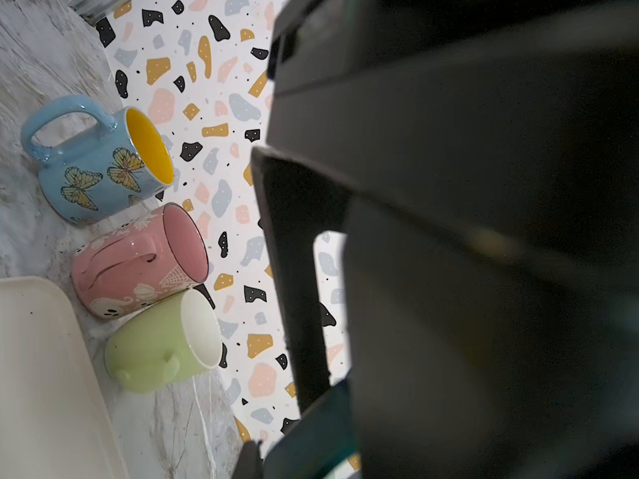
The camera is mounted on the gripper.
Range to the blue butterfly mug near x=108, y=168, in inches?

~13.5 inches

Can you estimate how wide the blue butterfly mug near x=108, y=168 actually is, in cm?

~12.9 centimetres

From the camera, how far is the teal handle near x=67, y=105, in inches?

~12.0 inches

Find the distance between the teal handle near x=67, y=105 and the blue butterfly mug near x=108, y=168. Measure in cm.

~6.0 centimetres

